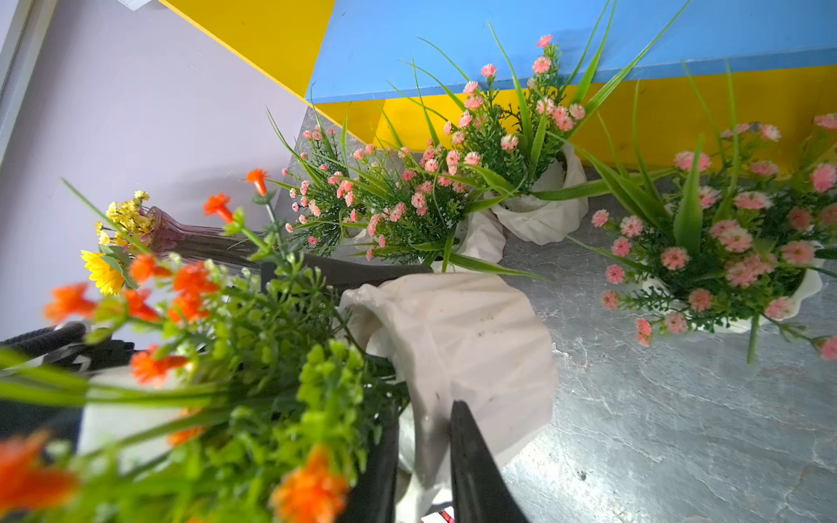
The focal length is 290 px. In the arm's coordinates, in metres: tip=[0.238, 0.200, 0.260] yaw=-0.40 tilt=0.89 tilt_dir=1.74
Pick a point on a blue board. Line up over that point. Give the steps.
Blue board: pixel (760, 35)
Going straight down, the gripper lands at: (422, 421)
Gap right in the image ≈ 0.131 m
Gap up in the image ≈ 0.160 m
Image right, in the arm's axes = (cos(yaw), sin(yaw)) = (cos(-0.40), sin(-0.40)) = (0.921, -0.389)
Image up, in the arm's axes = (-sin(yaw), cos(yaw)) = (0.389, 0.921)
Move = gap right × image right + gap up × image up = 0.131 × (0.921, -0.389) + 0.160 × (0.389, 0.921) = (0.183, 0.096) m
Target = tip + move = (0.238, 0.200) + (0.183, 0.096) = (0.421, 0.296) m
Distance to move = √(0.183² + 0.096²) = 0.207 m
Lined up already (within 0.02 m)? 0.207 ≥ 0.02, so no
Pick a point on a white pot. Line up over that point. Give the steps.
White pot: pixel (539, 220)
Going straight down, the gripper lands at: (422, 421)
Gap right in the image ≈ 0.005 m
Gap up in the image ≈ 0.120 m
Image right, in the arm's axes = (cos(yaw), sin(yaw)) = (cos(-0.40), sin(-0.40)) = (0.921, -0.389)
Image up, in the arm's axes = (-sin(yaw), cos(yaw)) = (0.389, 0.921)
Move = gap right × image right + gap up × image up = 0.005 × (0.921, -0.389) + 0.120 × (0.389, 0.921) = (0.051, 0.109) m
Target = tip + move = (0.238, 0.200) + (0.051, 0.109) = (0.289, 0.309) m
Distance to move = √(0.051² + 0.109²) = 0.120 m
Lined up already (within 0.02 m)? 0.120 ≥ 0.02, so no
